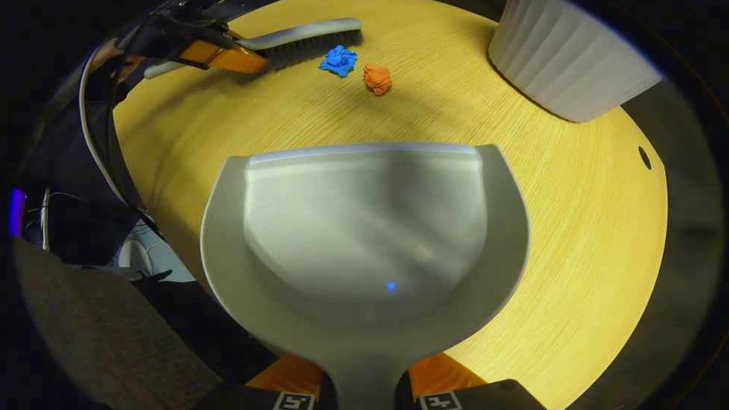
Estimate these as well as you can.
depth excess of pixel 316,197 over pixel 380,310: 2.9 cm.
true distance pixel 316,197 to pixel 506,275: 14.2 cm.
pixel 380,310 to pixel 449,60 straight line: 31.9 cm.
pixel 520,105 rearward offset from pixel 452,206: 5.2 cm.
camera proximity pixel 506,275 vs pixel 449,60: Pixel 506,275.
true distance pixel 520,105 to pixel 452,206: 19.4 cm.
